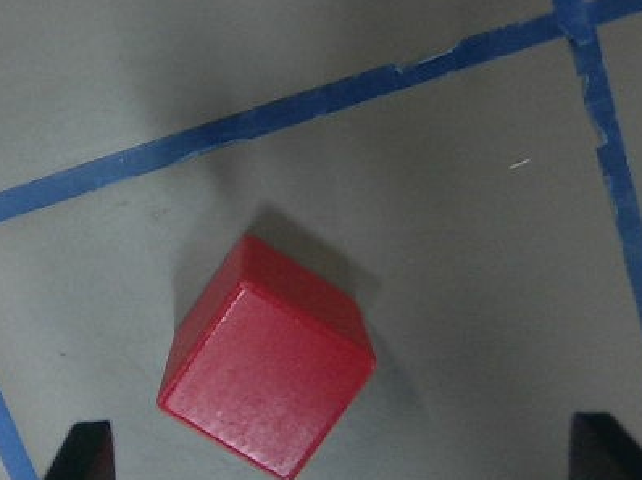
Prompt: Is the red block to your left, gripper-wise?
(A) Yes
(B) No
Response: (A) Yes

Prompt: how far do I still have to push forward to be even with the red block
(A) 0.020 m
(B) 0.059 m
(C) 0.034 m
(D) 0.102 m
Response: (B) 0.059 m

